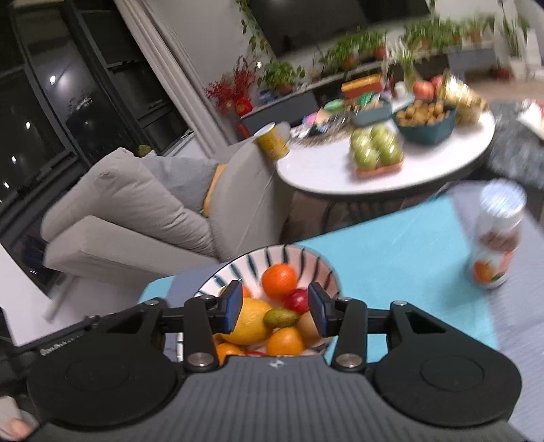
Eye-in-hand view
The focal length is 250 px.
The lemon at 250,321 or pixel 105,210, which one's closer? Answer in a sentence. The lemon at 250,321 is nearer the lens.
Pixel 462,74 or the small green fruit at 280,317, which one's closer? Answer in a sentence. The small green fruit at 280,317 is nearer the lens.
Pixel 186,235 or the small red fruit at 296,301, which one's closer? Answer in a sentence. The small red fruit at 296,301 is nearer the lens.
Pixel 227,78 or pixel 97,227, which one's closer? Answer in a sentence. Pixel 97,227 is nearer the lens.
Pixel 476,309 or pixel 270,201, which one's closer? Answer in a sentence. Pixel 476,309 is nearer the lens.
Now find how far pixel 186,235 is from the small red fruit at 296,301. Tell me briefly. Around 46.4 cm.
